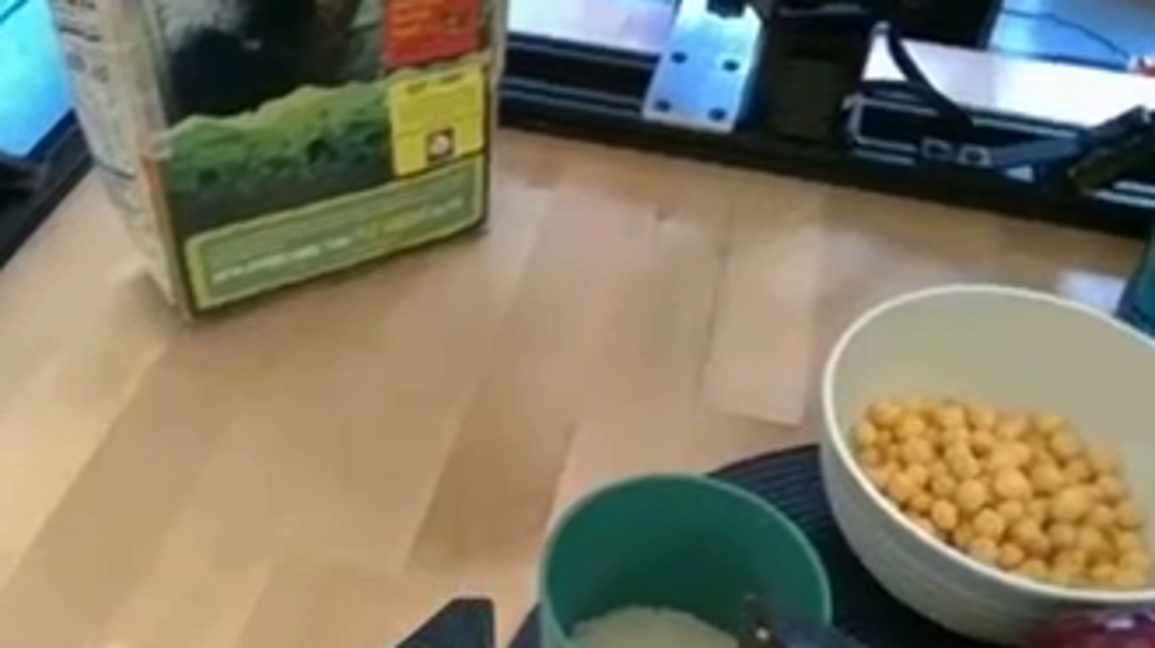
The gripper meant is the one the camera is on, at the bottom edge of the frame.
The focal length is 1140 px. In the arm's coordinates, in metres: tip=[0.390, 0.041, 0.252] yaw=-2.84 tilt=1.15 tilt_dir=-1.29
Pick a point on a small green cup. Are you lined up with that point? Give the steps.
Small green cup: pixel (680, 646)
Spot straight below the gripper: below the image
Offset right in the image: about 0.055 m
Offset up in the image: about 0.158 m
Image right, in the arm's axes = (cos(yaw), sin(yaw)) = (cos(-2.84), sin(-2.84)) = (-0.955, -0.297)
Image up, in the arm's axes = (-sin(yaw), cos(yaw)) = (0.297, -0.955)
Move = offset right * image right + offset up * image up = 0.055 * (-0.955, -0.297) + 0.158 * (0.297, -0.955) = (-0.006, -0.167) m
New position = tip + move = (0.390, 0.041) + (-0.006, -0.167) = (0.384, -0.126) m
Length of the move = sqrt((-0.006)^2 + (-0.167)^2) = 0.167 m
Lined up (within 0.02 m)? 0.167 >= 0.02, so no
